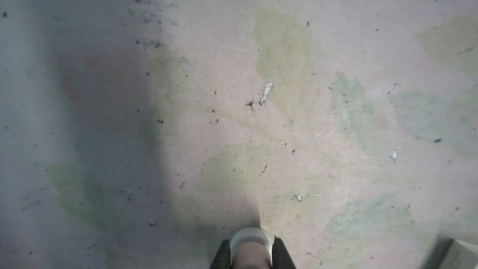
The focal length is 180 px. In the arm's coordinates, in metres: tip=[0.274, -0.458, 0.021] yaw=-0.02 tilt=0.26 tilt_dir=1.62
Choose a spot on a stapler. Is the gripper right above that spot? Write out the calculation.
Stapler: at (251, 268)
Going straight down, the gripper lands at: (249, 231)
Offset right in the image ≈ 0.001 m
Offset up in the image ≈ 0.008 m (measured in the arm's xy plane; from this camera angle, the point appears below the landing spot)
Image right, in the arm's axes = (cos(yaw), sin(yaw)) = (cos(-0.02), sin(-0.02)) = (1.000, -0.020)
Image up, in the arm's axes = (-sin(yaw), cos(yaw)) = (0.020, 1.000)
Move = offset right * image right + offset up * image up = 0.001 * (1.000, -0.020) + 0.008 * (0.020, 1.000) = (0.001, 0.008) m
Goal = tip + move = (0.274, -0.458) + (0.001, 0.008) = (0.275, -0.450) m
Distance to move = sqrt(0.001^2 + 0.008^2) = 0.008 m
Lined up (within 0.02 m)? 0.008 < 0.02, so yes
